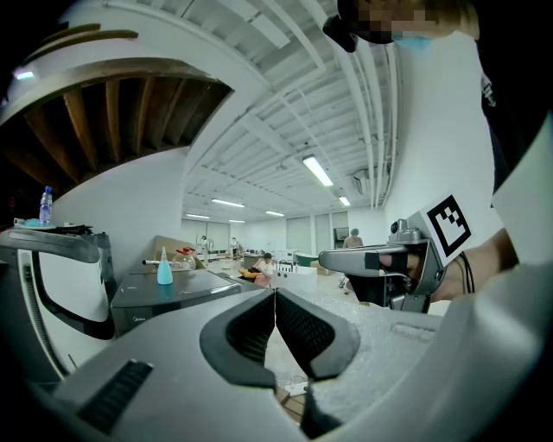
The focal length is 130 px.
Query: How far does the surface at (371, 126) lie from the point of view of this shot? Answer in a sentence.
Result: The camera sees the surface at (371, 126) at a depth of 1.31 m.
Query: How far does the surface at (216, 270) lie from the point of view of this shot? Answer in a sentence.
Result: The camera sees the surface at (216, 270) at a depth of 5.16 m.
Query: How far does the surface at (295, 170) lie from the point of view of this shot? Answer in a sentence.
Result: The camera sees the surface at (295, 170) at a depth of 2.88 m.
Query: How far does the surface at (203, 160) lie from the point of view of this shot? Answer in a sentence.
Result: The camera sees the surface at (203, 160) at a depth of 2.35 m.
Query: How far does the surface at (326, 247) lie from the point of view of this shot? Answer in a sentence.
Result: The camera sees the surface at (326, 247) at a depth of 5.30 m.
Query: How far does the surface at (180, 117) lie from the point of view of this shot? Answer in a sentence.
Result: The camera sees the surface at (180, 117) at a depth of 1.04 m.
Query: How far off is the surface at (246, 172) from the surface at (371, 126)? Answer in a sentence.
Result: As the crow flies, the surface at (371, 126) to the surface at (246, 172) is 2.64 m.
